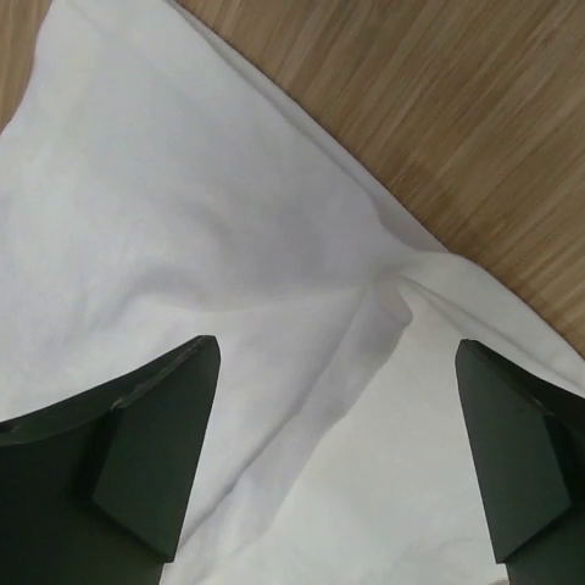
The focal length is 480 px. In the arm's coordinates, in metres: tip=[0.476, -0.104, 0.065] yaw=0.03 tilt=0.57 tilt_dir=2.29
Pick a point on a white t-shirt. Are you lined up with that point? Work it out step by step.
White t-shirt: pixel (317, 317)
Going straight down, the gripper lands at: (379, 293)
Gap right in the image: about -0.027 m
Gap up in the image: about -0.016 m
Image right, in the arm's axes = (cos(yaw), sin(yaw)) = (cos(0.03), sin(0.03)) = (1.000, 0.030)
Image up, in the arm's axes = (-sin(yaw), cos(yaw)) = (-0.030, 1.000)
Move = gap right * image right + gap up * image up = -0.027 * (1.000, 0.030) + (-0.016) * (-0.030, 1.000) = (-0.027, -0.017) m
Target = tip + move = (0.476, -0.104) + (-0.027, -0.017) = (0.449, -0.121) m
Distance to move = sqrt((-0.027)^2 + (-0.017)^2) = 0.032 m
Lined up (within 0.02 m)? 0.032 >= 0.02, so no
